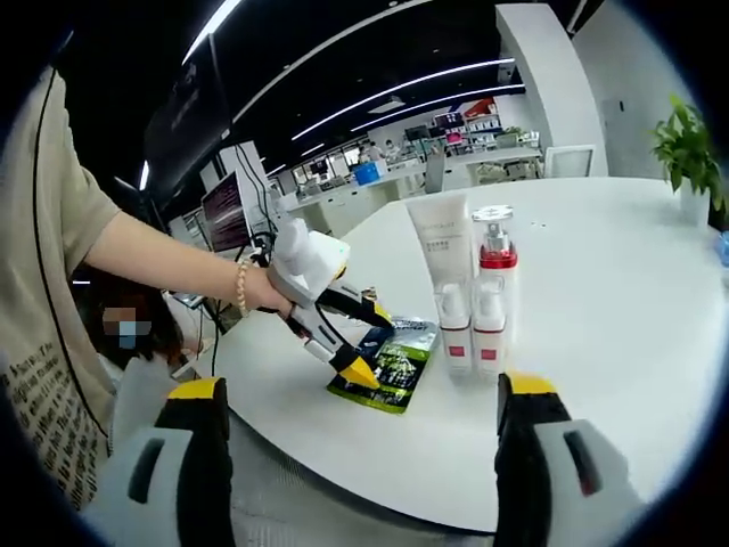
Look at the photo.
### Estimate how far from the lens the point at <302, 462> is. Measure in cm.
around 19.5 cm

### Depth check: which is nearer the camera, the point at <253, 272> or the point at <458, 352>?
the point at <458, 352>

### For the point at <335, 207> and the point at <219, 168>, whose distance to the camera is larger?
the point at <335, 207>

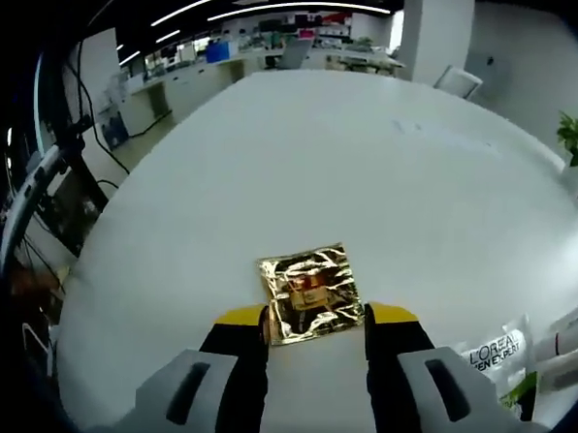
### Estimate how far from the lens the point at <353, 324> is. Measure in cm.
around 11.3 cm

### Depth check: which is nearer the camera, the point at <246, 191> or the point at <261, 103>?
the point at <246, 191>

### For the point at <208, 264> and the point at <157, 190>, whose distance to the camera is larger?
the point at <157, 190>

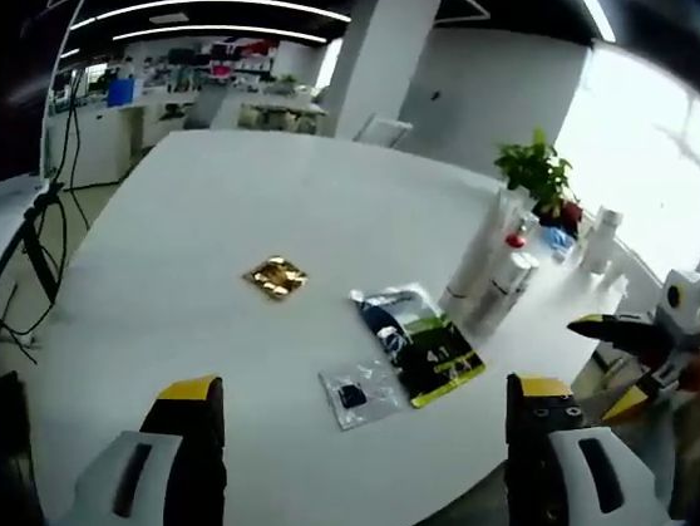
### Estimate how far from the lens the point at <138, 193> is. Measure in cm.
around 38.6 cm

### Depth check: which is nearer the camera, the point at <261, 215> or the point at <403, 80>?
the point at <261, 215>

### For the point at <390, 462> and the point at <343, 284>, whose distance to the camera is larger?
the point at <343, 284>

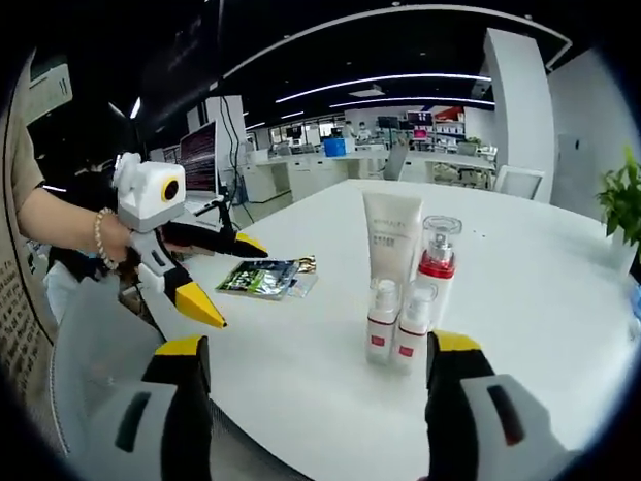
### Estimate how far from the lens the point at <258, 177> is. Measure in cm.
around 343.2 cm

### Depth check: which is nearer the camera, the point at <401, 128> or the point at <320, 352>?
the point at <320, 352>

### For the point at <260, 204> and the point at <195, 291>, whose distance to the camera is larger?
the point at <260, 204>

